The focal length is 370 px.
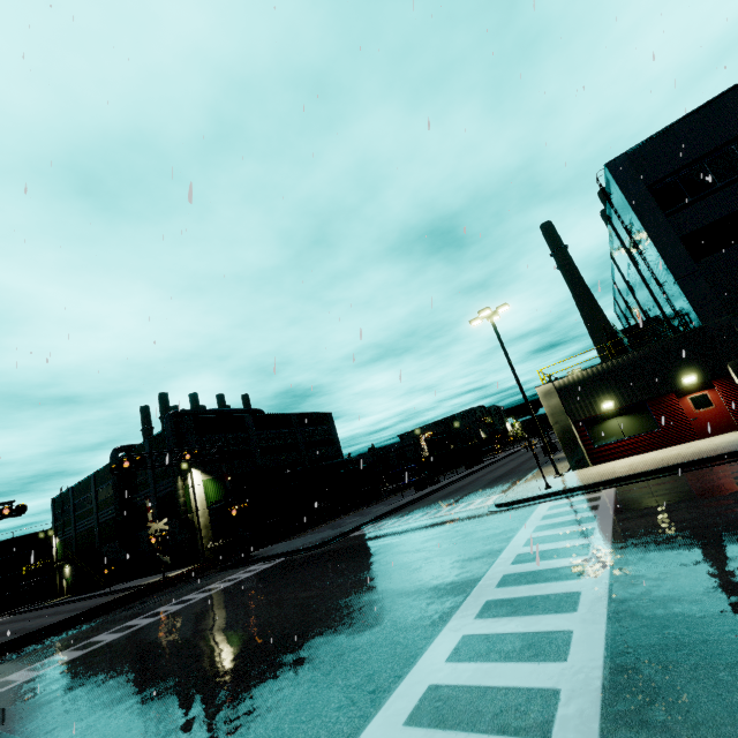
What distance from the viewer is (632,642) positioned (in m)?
4.94

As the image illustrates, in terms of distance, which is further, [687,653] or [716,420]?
[716,420]

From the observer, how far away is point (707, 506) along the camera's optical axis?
9125 mm

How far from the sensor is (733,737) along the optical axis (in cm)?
326

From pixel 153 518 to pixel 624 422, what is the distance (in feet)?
152

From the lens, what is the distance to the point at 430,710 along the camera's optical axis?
486 centimetres

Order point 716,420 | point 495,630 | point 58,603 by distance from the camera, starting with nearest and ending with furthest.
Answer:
point 495,630
point 716,420
point 58,603

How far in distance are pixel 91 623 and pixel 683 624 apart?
28.1 metres

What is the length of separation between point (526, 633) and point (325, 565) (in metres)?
12.8

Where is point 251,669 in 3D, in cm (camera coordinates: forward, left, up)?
(798, 253, -650)

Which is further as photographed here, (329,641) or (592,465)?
(592,465)

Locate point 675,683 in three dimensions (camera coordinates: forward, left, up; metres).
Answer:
(4.05, -3.36, -3.45)

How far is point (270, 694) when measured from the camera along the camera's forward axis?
662 centimetres

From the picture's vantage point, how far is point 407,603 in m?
8.97

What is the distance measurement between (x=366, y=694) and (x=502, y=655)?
217cm

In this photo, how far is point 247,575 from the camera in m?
21.2

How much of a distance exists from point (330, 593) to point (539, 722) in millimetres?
9210

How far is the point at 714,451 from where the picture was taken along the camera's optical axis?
13.9 meters

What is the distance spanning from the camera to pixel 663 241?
18.6 meters

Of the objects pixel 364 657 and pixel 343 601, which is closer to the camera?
pixel 364 657

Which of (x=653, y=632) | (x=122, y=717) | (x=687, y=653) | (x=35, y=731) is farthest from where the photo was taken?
(x=35, y=731)

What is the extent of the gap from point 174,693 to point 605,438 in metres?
20.7

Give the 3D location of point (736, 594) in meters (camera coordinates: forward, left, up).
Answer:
(5.28, -5.26, -3.23)
